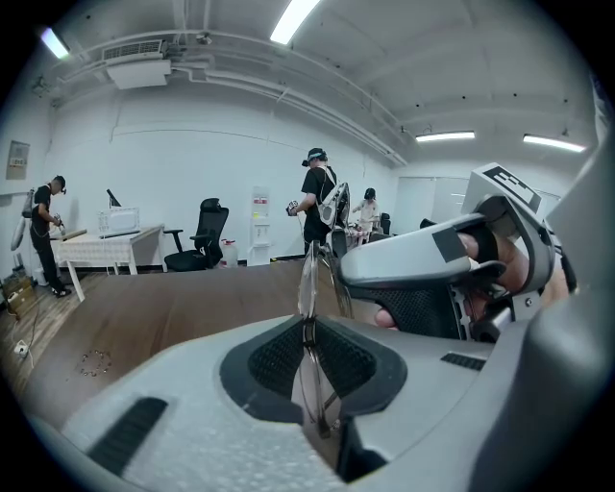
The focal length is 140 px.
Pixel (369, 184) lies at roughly 135 in from the camera.
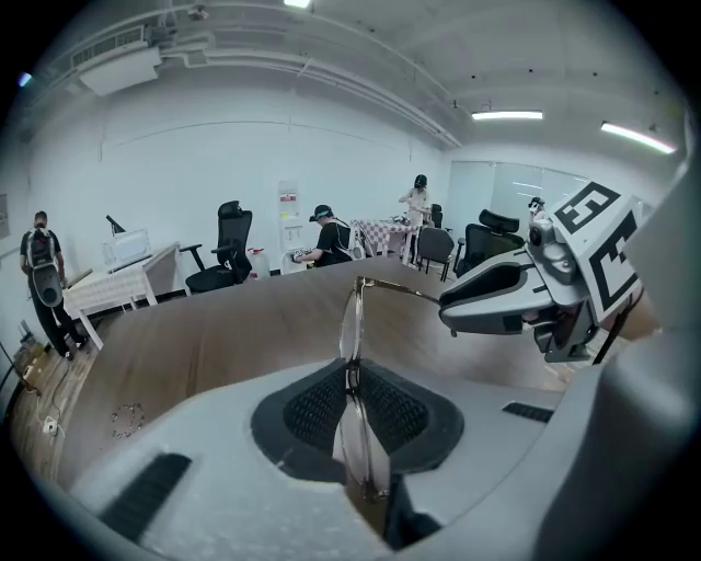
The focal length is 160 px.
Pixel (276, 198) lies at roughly 76 in from the camera.
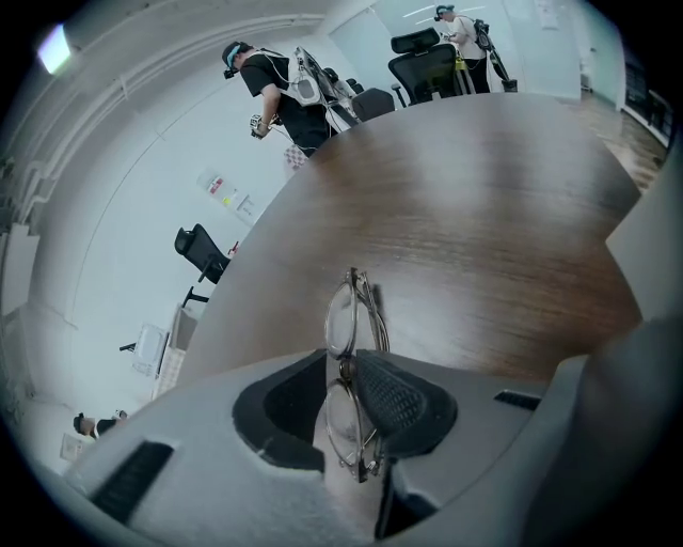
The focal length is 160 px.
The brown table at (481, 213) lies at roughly 4 in from the camera.
